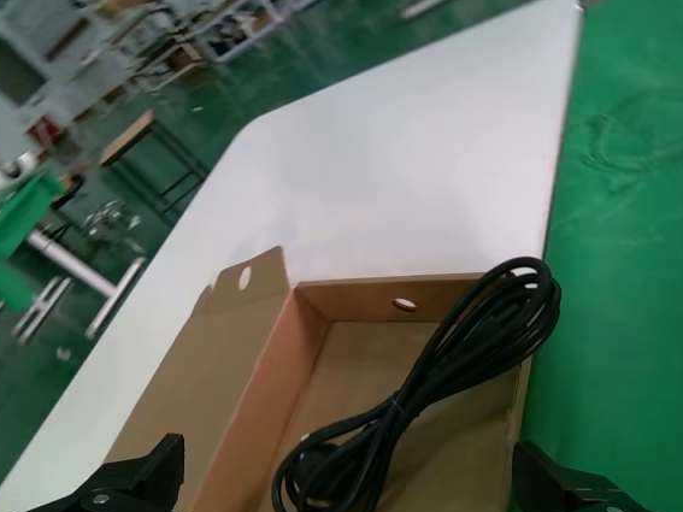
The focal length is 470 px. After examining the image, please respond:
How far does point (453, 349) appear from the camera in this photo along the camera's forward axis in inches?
10.16

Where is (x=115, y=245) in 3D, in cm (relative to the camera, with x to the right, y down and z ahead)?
(-157.2, -7.5, 321.7)

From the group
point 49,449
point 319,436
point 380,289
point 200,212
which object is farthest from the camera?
point 200,212

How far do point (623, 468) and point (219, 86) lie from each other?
436.7 cm

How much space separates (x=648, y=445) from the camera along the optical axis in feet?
0.76

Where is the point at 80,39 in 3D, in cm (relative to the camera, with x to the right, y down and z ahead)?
(-229.9, -190.7, 407.5)

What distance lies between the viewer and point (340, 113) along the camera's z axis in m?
0.62

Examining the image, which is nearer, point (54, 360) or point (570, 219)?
point (570, 219)

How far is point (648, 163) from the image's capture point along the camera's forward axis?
0.33m

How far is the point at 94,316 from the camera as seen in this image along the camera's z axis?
2.57 meters

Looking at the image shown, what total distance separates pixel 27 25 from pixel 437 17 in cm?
358.3

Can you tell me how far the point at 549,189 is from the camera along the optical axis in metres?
0.36

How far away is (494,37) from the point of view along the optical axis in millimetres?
536

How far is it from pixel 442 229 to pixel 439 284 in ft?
0.34

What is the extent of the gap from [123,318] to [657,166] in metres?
0.57

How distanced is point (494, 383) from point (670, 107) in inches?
9.76

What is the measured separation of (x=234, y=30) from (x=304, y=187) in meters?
3.94

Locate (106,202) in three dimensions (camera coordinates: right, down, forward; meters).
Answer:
(-1.729, -0.390, 3.413)

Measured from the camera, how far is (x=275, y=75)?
3551 millimetres

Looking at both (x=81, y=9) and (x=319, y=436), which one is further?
(x=81, y=9)

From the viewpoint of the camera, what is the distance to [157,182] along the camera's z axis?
10.628 ft

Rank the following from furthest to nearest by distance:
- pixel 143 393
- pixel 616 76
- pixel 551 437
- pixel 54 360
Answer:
pixel 54 360
pixel 143 393
pixel 616 76
pixel 551 437

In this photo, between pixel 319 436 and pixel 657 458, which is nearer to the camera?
pixel 657 458
